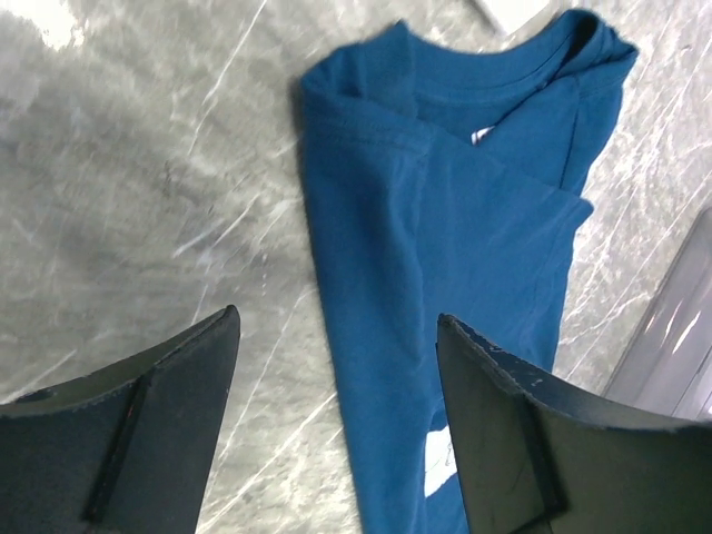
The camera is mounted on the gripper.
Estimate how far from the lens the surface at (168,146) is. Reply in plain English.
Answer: Maybe 6.0 inches.
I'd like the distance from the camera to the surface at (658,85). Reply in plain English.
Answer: The surface at (658,85) sits about 14.9 inches away.
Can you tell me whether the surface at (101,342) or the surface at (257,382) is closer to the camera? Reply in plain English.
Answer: The surface at (101,342).
